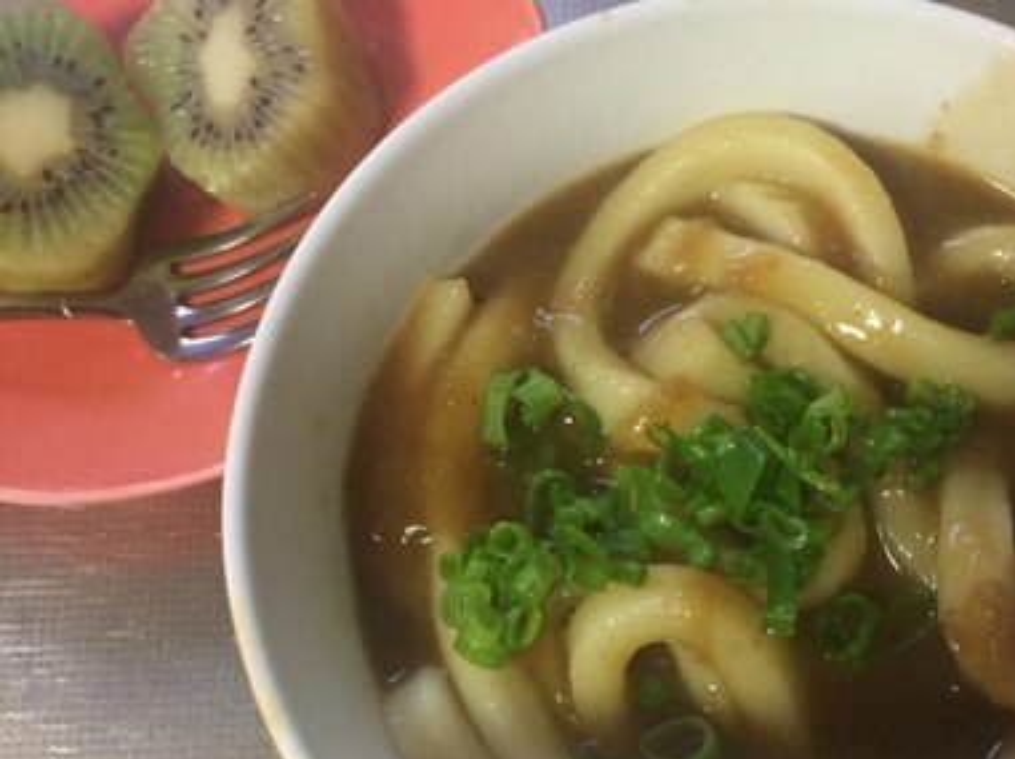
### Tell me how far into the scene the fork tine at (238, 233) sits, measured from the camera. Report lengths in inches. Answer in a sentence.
The depth of the fork tine at (238, 233) is 15.4 inches.

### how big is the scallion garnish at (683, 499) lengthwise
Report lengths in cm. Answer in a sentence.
Along its longest axis, the scallion garnish at (683, 499) measures 7.9 centimetres.

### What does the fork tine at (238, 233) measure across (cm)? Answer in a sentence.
The true width of the fork tine at (238, 233) is 0.4 centimetres.

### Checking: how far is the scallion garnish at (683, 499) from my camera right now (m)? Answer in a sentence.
The distance from the camera to the scallion garnish at (683, 499) is 0.309 metres.

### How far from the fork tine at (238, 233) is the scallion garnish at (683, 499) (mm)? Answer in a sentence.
The 3D distance between the scallion garnish at (683, 499) and the fork tine at (238, 233) comes to 124 millimetres.

